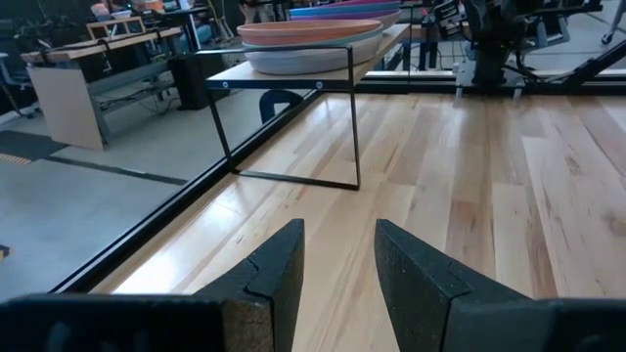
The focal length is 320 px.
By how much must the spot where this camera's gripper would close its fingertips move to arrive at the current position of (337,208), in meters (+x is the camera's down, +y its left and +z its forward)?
(0.018, -0.018, 0.277)

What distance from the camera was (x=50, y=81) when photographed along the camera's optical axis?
9.103ft

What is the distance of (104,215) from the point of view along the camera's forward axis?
2018mm

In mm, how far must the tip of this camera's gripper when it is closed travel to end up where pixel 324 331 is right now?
176

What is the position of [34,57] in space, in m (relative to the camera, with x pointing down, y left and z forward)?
(-1.073, 2.474, 2.769)

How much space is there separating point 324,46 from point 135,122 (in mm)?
3765

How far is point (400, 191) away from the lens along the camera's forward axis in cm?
40.3

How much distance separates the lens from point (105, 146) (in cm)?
298.3

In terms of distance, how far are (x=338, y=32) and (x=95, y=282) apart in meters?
0.362

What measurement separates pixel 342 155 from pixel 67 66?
10.634 feet

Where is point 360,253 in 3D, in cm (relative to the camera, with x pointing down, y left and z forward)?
(7.6, -4.6, 32.0)

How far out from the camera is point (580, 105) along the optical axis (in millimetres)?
558

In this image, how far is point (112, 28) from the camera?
3.090 m

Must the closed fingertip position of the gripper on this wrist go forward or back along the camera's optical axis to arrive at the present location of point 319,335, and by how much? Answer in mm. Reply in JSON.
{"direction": "forward", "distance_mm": 140}

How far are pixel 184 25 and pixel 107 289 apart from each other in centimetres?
390.3

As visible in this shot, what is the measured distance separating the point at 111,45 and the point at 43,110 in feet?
3.066

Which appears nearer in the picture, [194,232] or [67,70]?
[194,232]

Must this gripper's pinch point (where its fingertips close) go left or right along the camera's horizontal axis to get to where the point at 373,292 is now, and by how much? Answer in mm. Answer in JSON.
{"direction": "right", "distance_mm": 41}

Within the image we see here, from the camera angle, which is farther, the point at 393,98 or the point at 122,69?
the point at 122,69

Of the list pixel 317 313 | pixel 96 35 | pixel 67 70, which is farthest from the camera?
pixel 96 35

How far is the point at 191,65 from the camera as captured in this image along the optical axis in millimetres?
3438

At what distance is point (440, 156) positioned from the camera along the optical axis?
18.26 inches

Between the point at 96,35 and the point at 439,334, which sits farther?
the point at 96,35

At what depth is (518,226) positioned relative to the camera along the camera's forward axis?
1.066 ft

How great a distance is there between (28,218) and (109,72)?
1574mm

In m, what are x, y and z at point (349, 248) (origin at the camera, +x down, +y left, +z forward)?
(0.072, -0.036, 0.327)

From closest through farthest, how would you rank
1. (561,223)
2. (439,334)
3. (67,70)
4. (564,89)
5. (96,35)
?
(439,334)
(561,223)
(564,89)
(67,70)
(96,35)
